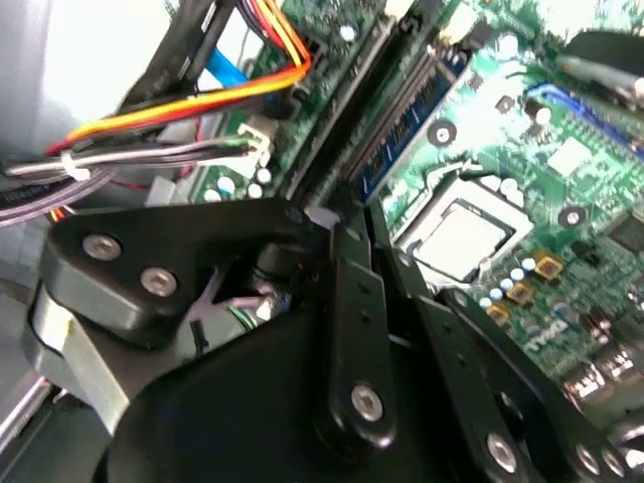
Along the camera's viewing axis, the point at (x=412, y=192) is 181 mm out.
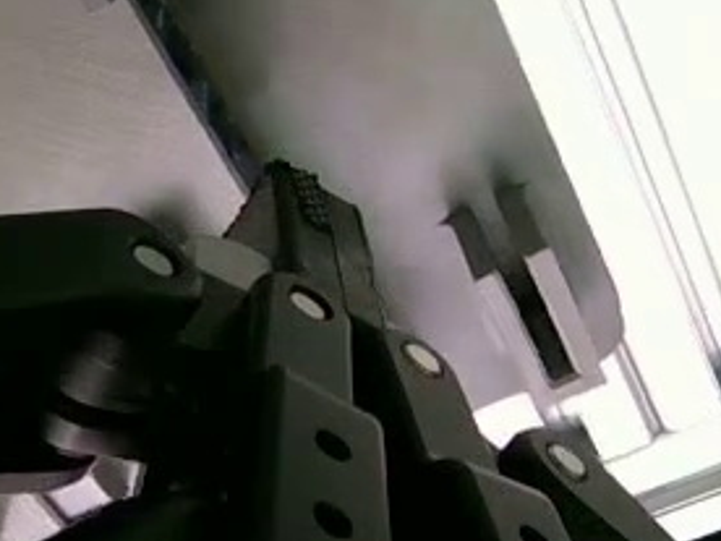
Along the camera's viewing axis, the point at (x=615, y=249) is 228 mm out.
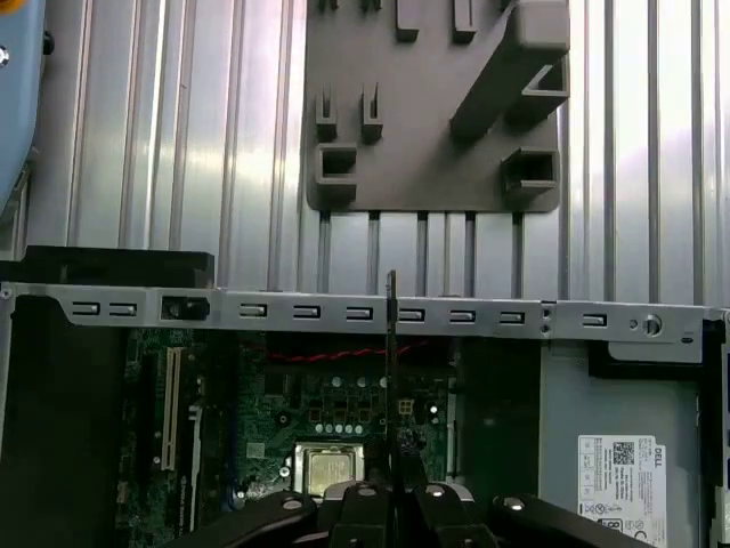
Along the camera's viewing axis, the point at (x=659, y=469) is 210 mm out.
